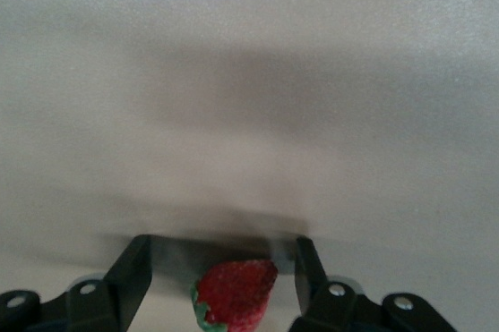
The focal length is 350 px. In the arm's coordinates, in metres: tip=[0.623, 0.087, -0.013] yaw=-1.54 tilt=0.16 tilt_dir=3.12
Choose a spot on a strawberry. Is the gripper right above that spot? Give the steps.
Strawberry: pixel (231, 296)
Spot straight below the gripper: (225, 253)
Error right in the picture: about 0.004 m
Error up in the picture: about 0.004 m
Picture right, in the arm's axes = (cos(yaw), sin(yaw)) = (cos(-1.54), sin(-1.54)) = (0.031, -1.000)
Picture up, in the arm's axes = (-sin(yaw), cos(yaw)) = (1.000, 0.031)
Move = error right * picture right + error up * picture up = 0.004 * (0.031, -1.000) + 0.004 * (1.000, 0.031) = (0.004, -0.004) m
New position = tip + move = (0.623, 0.087) + (0.004, -0.004) = (0.627, 0.083) m
Distance to move = sqrt(0.004^2 + (-0.004)^2) = 0.006 m
Lined up (within 0.02 m)? 0.006 < 0.02, so yes
